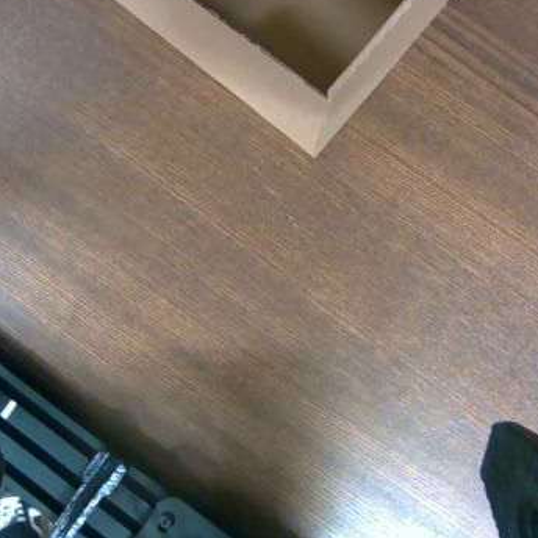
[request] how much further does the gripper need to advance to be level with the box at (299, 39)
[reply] About 29.7 centimetres
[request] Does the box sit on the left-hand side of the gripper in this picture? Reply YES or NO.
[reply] NO
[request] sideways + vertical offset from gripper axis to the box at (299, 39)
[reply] Right: 3.5 centimetres; up: 6.2 centimetres
